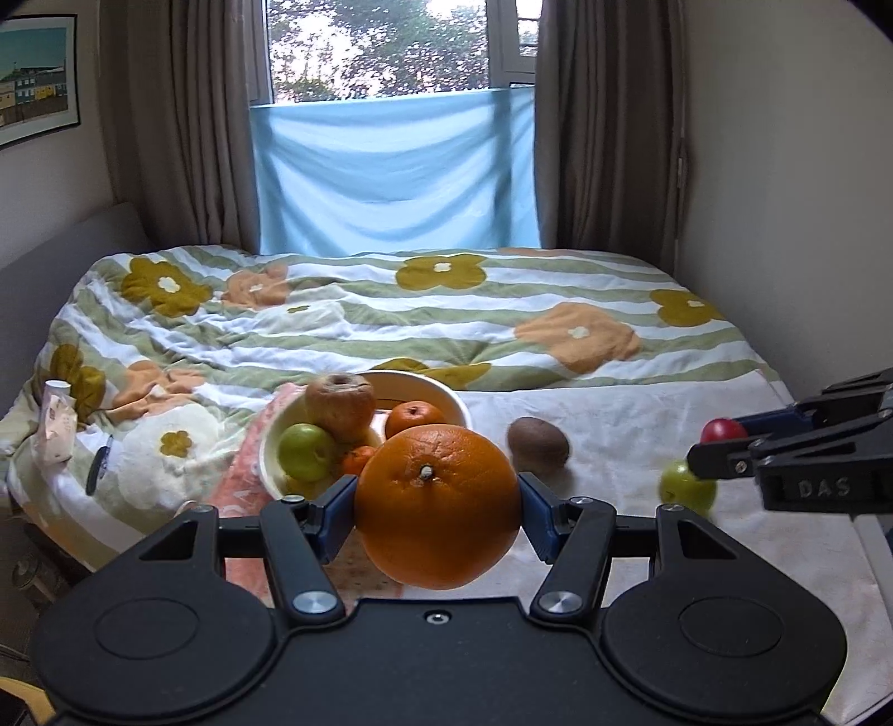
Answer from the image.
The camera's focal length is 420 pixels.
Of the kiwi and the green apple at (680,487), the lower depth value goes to the green apple.
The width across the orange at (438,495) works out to 53 millimeters.
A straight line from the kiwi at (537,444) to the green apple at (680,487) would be 132 millimeters long.
